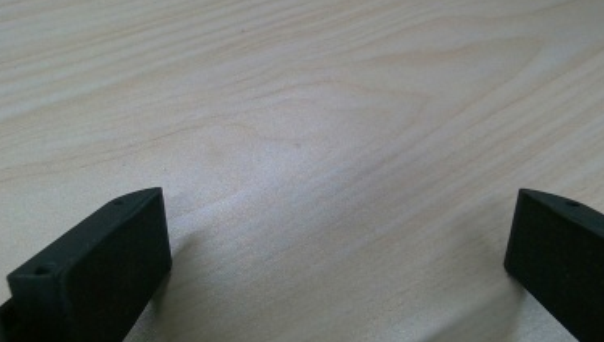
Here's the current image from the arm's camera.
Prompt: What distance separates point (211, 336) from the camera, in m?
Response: 0.103 m

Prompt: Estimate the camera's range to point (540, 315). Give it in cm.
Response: 10.8 cm

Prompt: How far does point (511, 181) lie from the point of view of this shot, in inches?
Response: 5.2 in

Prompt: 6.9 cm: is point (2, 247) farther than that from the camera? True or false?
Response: true

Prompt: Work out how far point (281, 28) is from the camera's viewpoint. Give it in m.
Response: 0.165 m

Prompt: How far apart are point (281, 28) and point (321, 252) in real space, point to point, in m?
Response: 0.107 m

